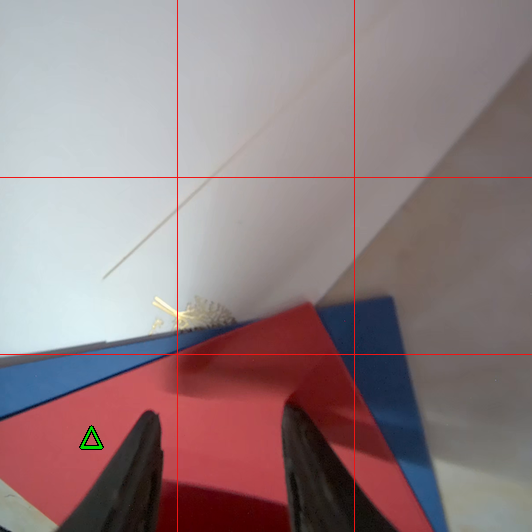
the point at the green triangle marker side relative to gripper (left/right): Left.
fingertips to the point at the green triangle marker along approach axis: 3.1 cm.
